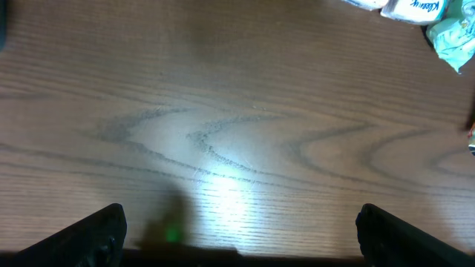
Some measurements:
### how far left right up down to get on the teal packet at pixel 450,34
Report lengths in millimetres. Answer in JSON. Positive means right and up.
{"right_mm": 219, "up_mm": 56}

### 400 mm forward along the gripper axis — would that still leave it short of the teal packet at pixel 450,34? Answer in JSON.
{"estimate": false}

